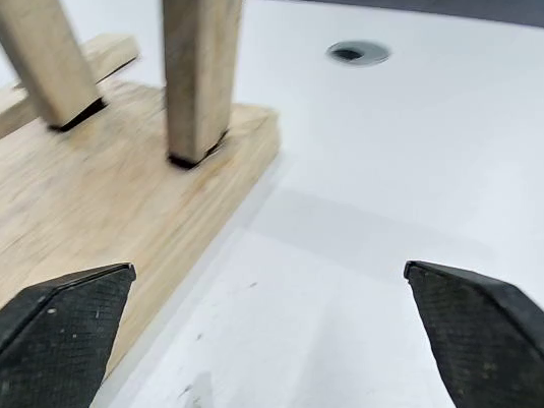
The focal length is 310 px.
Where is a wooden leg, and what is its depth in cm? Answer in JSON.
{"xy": [26, 18], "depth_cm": 15.0}
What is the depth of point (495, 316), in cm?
6.2
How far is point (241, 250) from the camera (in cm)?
15.7
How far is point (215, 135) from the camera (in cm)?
16.8
